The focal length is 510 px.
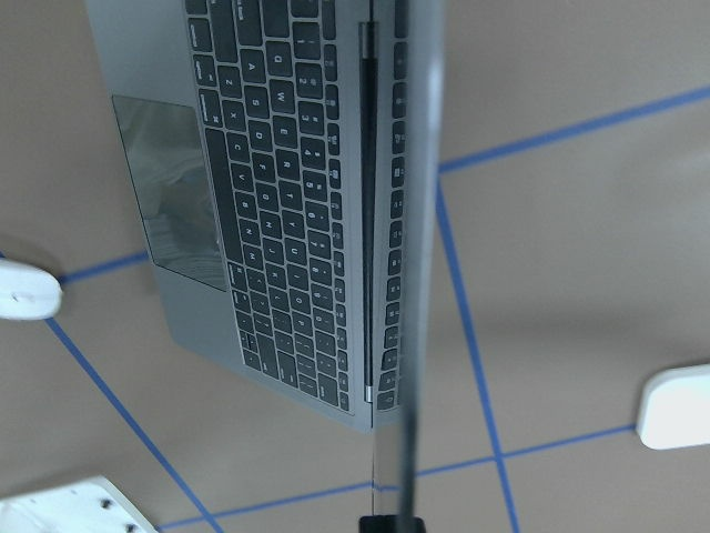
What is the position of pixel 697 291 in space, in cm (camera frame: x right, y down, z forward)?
(34.3, 2.3, 51.4)

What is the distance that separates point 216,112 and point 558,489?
640mm

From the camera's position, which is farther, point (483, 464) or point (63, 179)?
point (483, 464)

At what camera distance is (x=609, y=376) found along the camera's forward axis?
565 millimetres

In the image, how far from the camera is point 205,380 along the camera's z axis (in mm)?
550

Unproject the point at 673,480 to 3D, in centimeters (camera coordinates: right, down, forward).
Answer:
(41.6, 27.6, 66.8)

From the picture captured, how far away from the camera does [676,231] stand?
480 mm

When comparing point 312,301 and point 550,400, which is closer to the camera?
point 312,301

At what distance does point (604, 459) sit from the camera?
64.4 centimetres

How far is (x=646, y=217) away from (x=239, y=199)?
0.366 metres

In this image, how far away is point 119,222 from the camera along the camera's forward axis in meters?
0.454

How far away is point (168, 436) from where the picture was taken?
0.600 m

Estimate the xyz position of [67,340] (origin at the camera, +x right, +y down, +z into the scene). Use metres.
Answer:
(-0.293, 0.073, 0.524)

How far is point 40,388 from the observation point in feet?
1.829

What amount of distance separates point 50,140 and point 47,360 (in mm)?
246

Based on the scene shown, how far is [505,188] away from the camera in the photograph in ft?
1.491

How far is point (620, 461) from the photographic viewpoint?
0.645 metres

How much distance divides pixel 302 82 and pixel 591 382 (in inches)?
18.37

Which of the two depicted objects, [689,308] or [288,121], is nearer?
[288,121]

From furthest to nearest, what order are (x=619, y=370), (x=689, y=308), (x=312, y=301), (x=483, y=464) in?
(x=483, y=464) → (x=619, y=370) → (x=689, y=308) → (x=312, y=301)

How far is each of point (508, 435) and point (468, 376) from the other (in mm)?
110

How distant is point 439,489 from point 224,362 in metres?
0.381

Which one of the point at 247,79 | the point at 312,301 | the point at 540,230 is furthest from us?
the point at 540,230
